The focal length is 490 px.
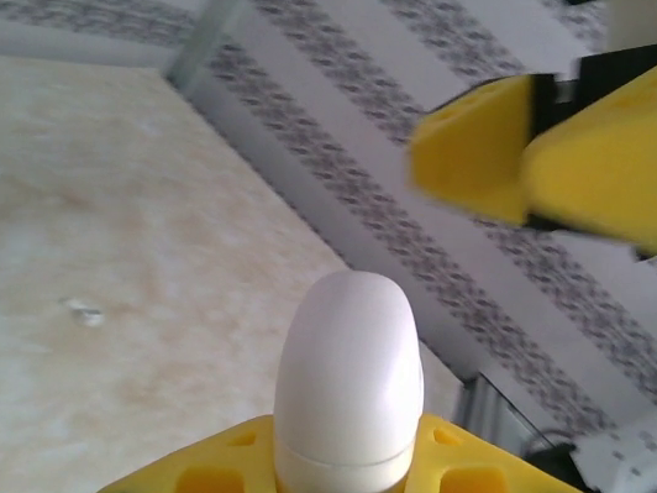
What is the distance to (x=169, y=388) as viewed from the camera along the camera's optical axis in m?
0.41

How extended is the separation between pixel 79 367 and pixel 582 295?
2.195ft

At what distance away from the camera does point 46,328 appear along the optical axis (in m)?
0.37

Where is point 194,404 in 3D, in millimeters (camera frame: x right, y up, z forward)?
(-114, -135, 410)

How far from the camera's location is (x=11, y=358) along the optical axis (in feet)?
1.11

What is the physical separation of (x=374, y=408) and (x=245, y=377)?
0.43m

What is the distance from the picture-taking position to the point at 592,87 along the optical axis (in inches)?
6.97

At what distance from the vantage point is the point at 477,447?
0.07 metres

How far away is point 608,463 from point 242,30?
0.78m

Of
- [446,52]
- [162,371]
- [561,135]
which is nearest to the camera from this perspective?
[561,135]

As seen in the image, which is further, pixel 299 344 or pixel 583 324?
pixel 583 324

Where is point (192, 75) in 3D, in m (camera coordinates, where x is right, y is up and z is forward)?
(-0.236, 0.295, 0.857)

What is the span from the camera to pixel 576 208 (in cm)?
11.5

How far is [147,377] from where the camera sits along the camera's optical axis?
0.40 m

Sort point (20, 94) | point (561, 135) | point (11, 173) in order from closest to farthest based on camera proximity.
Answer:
1. point (561, 135)
2. point (11, 173)
3. point (20, 94)

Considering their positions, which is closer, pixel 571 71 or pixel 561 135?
pixel 561 135

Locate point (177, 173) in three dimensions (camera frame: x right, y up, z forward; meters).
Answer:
(-0.196, 0.094, 0.637)

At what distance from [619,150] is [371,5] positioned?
0.70 m

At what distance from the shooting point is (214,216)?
62.4 centimetres

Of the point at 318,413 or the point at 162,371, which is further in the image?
the point at 162,371

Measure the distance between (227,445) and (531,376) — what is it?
80.2 centimetres

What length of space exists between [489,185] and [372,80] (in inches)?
24.39

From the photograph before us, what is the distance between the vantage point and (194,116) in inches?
30.72
